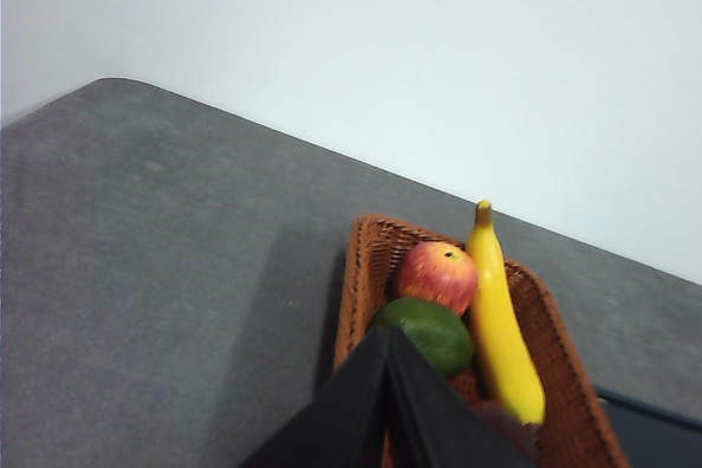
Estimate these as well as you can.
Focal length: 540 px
The gap from the gripper tips to the red-yellow apple is around 31.2cm.
The planar move that aligns the end effector with the brown wicker basket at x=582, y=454 is 12.9cm to the right and 20.5cm down.
In the photo, the green fruit is found to the right of the gripper.
The green fruit lies at roughly 38.4cm from the camera.
